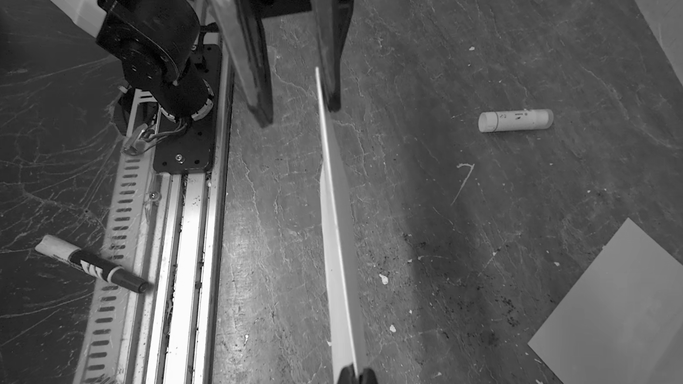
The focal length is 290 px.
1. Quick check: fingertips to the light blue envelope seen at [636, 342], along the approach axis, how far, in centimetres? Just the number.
17
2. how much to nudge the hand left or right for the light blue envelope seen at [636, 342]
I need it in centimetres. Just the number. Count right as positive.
32
